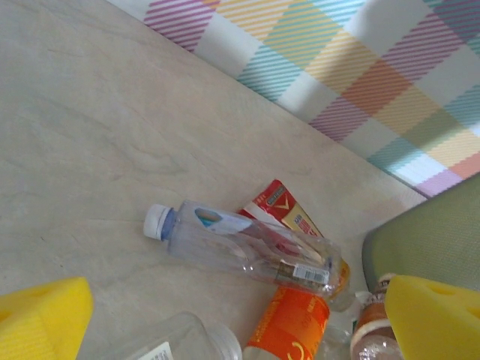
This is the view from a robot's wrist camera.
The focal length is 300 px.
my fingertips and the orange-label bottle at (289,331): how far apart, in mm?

Around 196 mm

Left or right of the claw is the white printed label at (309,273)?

Right

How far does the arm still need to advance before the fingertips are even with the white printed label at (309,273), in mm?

Around 124 mm

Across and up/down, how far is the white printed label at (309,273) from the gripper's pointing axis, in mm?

Right: 63 mm / down: 110 mm

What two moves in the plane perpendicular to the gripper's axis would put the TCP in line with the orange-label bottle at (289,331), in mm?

Right: 46 mm / down: 159 mm

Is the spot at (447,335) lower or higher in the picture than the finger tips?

Lower

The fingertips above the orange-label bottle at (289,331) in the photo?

Yes

